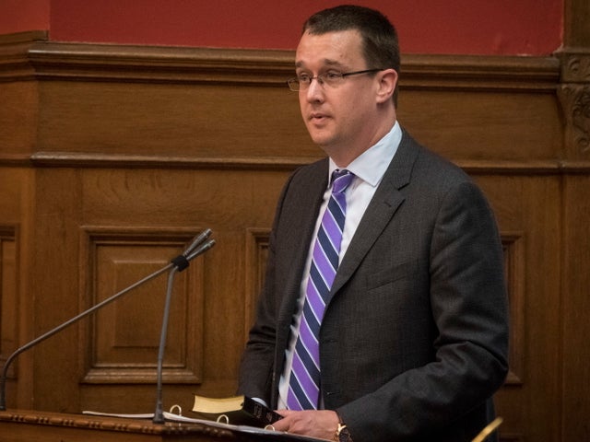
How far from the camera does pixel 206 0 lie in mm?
7626

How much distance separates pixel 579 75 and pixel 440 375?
2.86 metres

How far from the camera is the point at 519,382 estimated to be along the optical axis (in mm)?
7697

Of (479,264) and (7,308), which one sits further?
(7,308)

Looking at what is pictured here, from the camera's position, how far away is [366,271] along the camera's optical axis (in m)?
5.32

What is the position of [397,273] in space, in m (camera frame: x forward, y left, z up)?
(5.26, -0.24, -0.12)

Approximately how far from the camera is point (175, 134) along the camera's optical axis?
298 inches

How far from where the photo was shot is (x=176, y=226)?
24.8ft

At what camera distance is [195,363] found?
7.58 m

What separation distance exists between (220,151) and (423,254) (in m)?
2.45

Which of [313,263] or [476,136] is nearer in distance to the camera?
[313,263]

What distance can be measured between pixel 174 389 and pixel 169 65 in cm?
107

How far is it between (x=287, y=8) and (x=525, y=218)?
3.53 ft

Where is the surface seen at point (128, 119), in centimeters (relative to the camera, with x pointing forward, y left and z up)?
(754, 55, 34)

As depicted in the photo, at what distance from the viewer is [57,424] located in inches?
178

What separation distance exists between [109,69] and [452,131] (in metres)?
1.18

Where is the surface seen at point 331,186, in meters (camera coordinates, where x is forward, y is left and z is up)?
(5.74, -0.09, 0.09)

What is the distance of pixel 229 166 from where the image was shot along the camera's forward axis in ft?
24.9

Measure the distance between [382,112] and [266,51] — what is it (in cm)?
202

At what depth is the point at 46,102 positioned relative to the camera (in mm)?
7479

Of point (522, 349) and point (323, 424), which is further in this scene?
point (522, 349)
